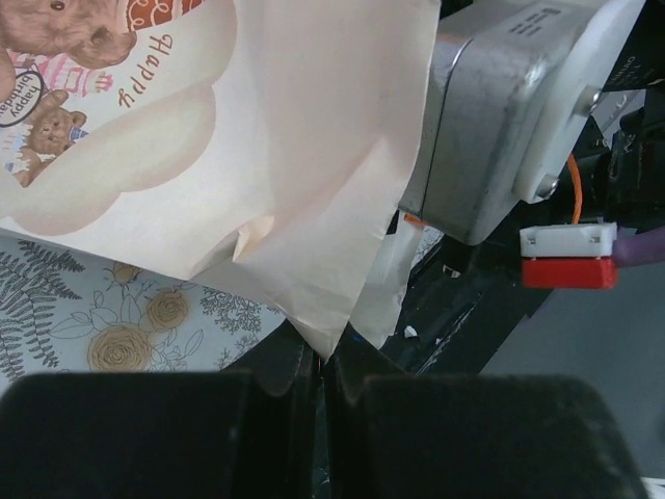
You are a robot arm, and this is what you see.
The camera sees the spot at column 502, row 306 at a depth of 409 mm.
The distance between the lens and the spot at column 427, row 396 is 32 mm.
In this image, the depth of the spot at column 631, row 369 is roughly 496 mm.
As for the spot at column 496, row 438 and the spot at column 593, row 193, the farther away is the spot at column 593, row 193.
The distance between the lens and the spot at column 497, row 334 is 407 mm.
